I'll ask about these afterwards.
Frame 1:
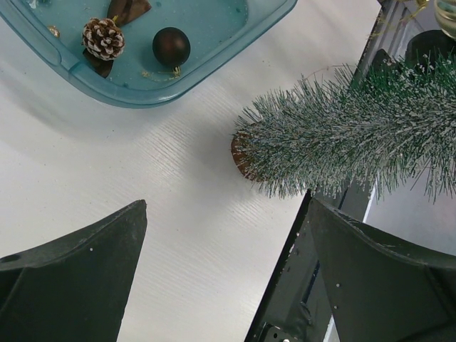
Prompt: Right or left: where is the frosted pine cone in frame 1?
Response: left

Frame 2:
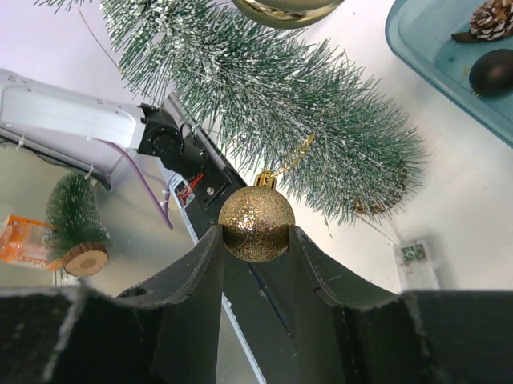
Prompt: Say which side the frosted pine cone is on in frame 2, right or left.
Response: right

